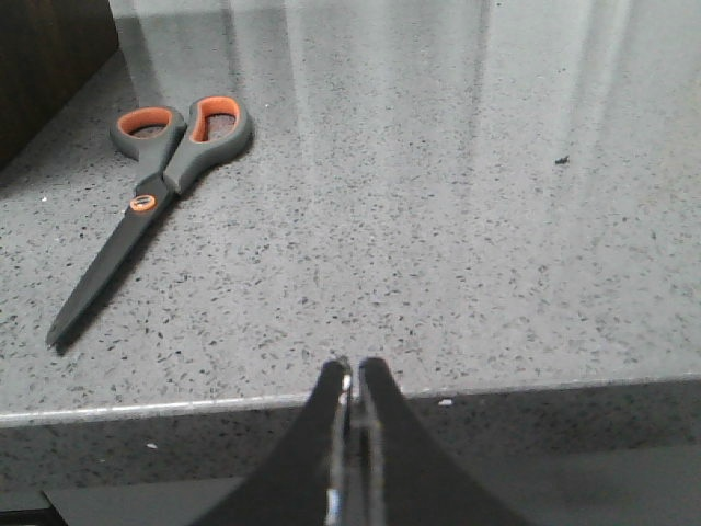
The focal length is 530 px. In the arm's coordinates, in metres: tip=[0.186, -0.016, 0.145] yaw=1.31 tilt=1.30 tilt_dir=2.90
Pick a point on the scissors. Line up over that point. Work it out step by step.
Scissors: at (154, 186)
Spot straight below the gripper: (367, 492)
Error right in the picture ≈ -0.093 m
Error up in the picture ≈ 0.148 m
Picture right, in the arm's axes = (cos(yaw), sin(yaw)) = (cos(1.31), sin(1.31)) = (0.258, 0.966)
Picture up, in the arm's axes = (-sin(yaw), cos(yaw)) = (-0.966, 0.258)
Move = error right × picture right + error up × picture up = -0.093 × (0.258, 0.966) + 0.148 × (-0.966, 0.258) = (-0.167, -0.052) m
Goal = tip + move = (0.186, -0.016) + (-0.167, -0.052) = (0.019, -0.068) m
Distance to move = √((-0.167)² + (-0.052)²) = 0.175 m
Lined up to begin with (within 0.02 m)? 0.175 ≥ 0.02, so no
